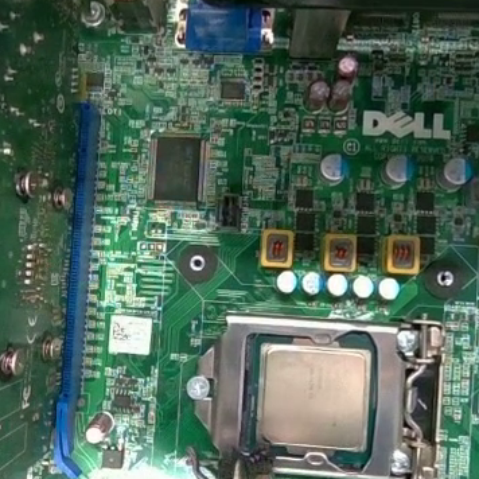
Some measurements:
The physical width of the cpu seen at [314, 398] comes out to 32 millimeters.
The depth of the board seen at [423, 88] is 163 millimeters.
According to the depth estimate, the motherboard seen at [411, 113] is 163 millimeters from the camera.
